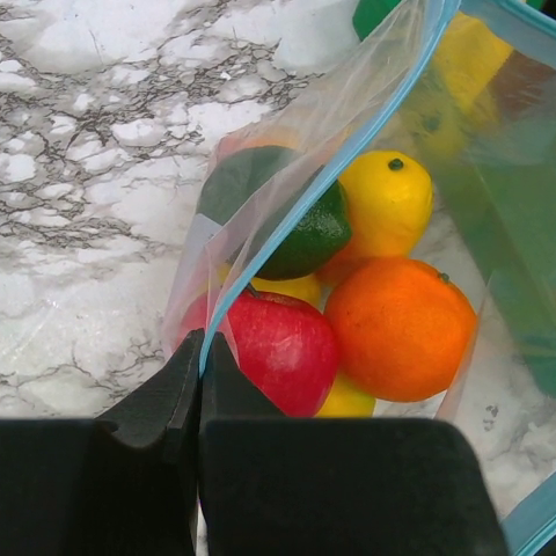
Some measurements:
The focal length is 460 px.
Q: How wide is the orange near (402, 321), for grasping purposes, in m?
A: 0.067 m
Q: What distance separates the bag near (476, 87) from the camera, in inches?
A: 11.0 in
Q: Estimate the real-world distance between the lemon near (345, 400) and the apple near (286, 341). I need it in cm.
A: 6.8 cm
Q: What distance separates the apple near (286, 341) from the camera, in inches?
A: 7.7 in
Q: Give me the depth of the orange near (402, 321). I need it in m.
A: 0.203 m
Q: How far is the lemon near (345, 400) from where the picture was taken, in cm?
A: 24.1 cm
